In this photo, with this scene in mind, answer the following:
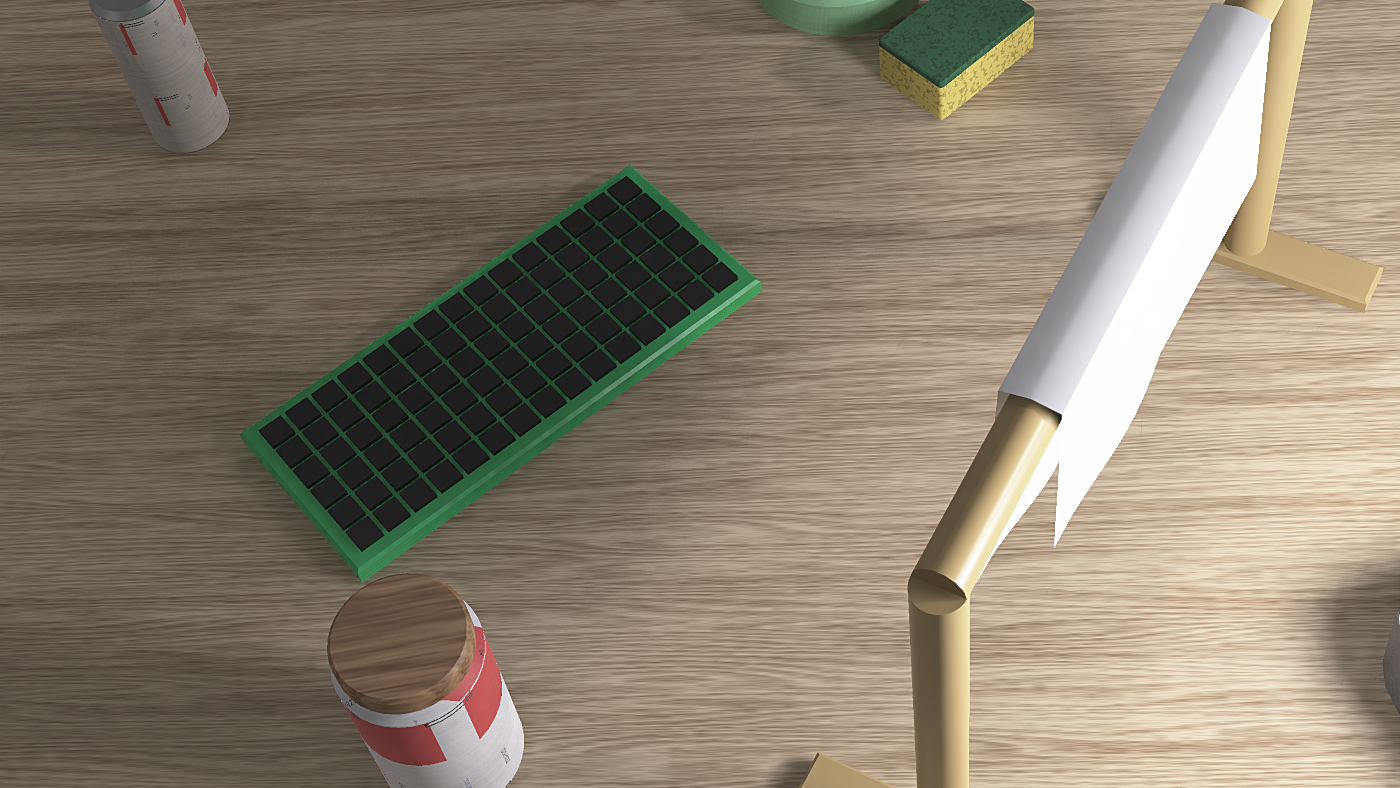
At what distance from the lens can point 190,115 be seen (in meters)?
1.366

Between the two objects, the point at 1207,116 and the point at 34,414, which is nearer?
the point at 1207,116

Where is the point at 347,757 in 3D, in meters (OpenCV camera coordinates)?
(-0.192, 0.198, 1.135)

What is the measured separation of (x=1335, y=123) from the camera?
4.293 feet

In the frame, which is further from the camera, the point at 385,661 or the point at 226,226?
the point at 226,226

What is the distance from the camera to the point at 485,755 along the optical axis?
1.069m

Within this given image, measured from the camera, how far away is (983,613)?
114.3 cm

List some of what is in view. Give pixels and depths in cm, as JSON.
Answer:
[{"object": "sponge", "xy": [954, 50], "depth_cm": 132.6}, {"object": "jar", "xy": [424, 686], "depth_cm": 100.0}]

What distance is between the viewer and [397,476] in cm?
121.4

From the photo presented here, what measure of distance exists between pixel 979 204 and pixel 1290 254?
0.626 ft

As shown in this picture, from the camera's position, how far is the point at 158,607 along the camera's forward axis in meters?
1.201

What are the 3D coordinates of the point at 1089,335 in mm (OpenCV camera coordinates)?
(166, -25, 885)

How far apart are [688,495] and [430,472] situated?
15.1 cm

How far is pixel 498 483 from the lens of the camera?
48.10 inches

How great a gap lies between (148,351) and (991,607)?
0.551m

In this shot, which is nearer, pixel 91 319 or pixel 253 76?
pixel 91 319

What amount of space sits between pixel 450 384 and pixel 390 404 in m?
0.038

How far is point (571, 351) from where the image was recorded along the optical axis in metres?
1.251
